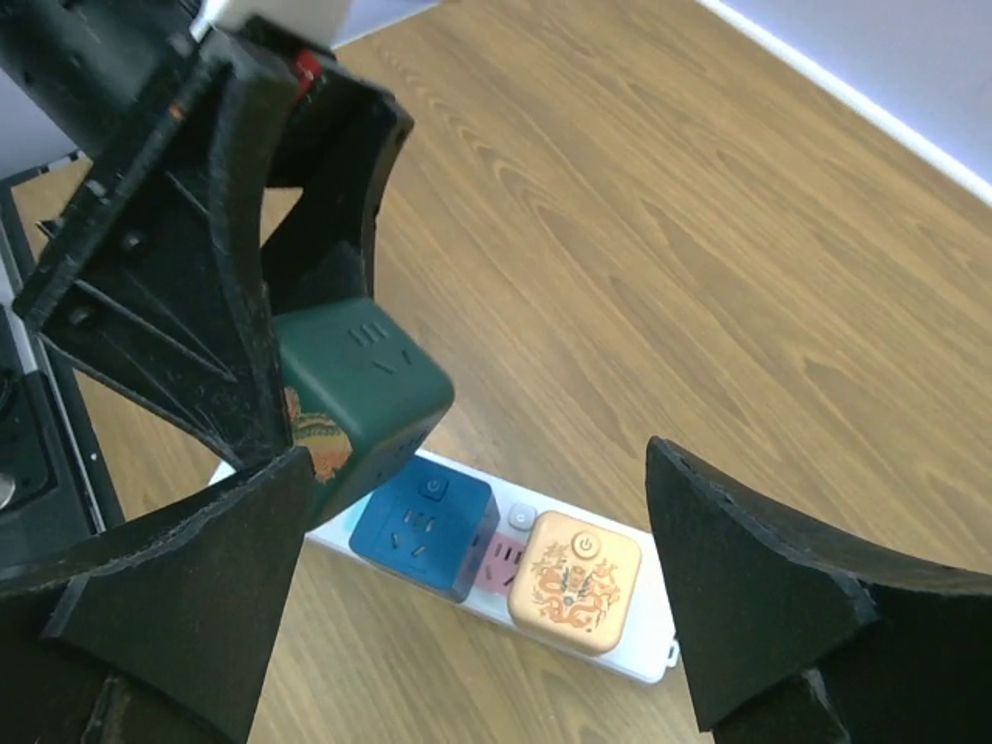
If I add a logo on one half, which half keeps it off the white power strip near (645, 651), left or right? left
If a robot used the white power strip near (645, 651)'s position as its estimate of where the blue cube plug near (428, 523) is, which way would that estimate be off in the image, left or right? right
